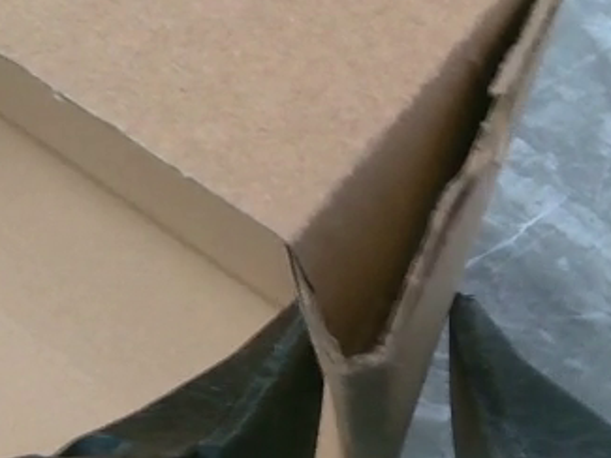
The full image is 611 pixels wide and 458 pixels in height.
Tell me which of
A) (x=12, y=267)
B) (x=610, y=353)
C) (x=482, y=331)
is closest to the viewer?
(x=482, y=331)

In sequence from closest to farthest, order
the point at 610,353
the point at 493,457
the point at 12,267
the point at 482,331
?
1. the point at 493,457
2. the point at 482,331
3. the point at 610,353
4. the point at 12,267

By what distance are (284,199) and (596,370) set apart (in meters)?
0.16

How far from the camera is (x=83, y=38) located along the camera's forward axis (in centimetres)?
13.2

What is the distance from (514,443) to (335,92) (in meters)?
0.07

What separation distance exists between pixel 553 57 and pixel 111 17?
173mm

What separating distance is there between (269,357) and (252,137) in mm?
35

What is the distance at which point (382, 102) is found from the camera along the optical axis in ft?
0.39

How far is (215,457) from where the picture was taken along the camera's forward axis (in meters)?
0.07

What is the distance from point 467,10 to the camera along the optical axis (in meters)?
0.12

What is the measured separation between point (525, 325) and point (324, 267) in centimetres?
14.0

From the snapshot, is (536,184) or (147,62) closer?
(147,62)

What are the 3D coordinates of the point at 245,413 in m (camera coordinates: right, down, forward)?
(-0.007, 0.022, 0.089)

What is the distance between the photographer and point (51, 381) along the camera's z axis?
0.24 meters

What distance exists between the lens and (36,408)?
24.1 cm

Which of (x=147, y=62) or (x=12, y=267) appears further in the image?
(x=12, y=267)

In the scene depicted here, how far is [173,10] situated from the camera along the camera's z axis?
0.432 feet

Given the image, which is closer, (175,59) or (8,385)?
(175,59)

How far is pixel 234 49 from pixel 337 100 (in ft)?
0.07

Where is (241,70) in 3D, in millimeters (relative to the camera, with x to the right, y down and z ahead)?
(-10, -26, 125)

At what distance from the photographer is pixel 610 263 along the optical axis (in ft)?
0.78

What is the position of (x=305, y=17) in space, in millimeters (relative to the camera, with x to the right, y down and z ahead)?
(0, -36, 127)

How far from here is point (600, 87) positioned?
0.814 ft
